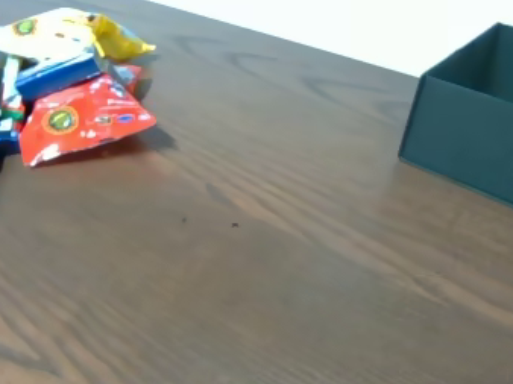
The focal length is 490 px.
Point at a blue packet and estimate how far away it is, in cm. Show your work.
Location: (52, 76)
Endpoints: (17, 89), (99, 58)
Size in pixels = sqrt((99 - 17)**2 + (89 - 58)**2) = 88 px
Real size ~ 7.9 cm
Distance = focal length * real size / size in pixels = 490 * 7.9 / 88 = 44.0 cm
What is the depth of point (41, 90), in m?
0.44
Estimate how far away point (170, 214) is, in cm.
37.4
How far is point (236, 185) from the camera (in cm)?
40.6
